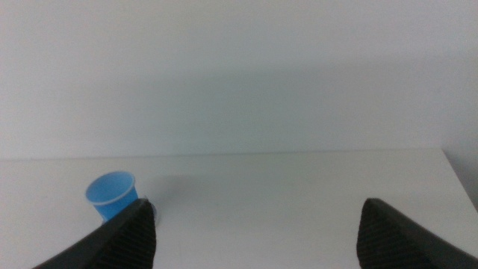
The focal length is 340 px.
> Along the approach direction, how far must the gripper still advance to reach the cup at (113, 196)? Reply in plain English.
Estimated 35 centimeters.
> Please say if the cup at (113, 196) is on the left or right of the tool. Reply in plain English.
Hmm, left.
